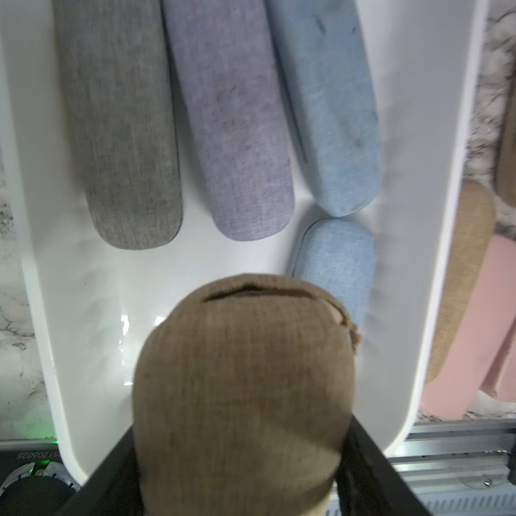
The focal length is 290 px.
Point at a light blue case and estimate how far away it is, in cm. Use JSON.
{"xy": [317, 33], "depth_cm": 17.0}
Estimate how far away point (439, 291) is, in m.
0.190
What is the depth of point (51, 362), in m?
0.157
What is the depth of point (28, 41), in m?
0.134
